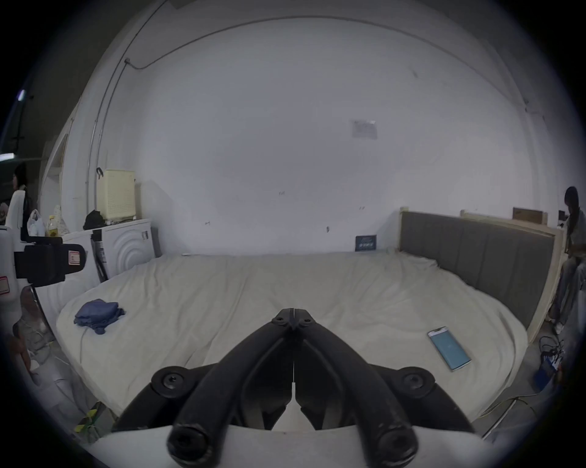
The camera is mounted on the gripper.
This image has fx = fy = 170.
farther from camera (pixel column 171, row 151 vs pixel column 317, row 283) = Pixel column 171, row 151
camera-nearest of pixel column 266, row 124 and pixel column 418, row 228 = Pixel column 418, row 228
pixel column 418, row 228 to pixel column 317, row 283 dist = 75.0 centimetres
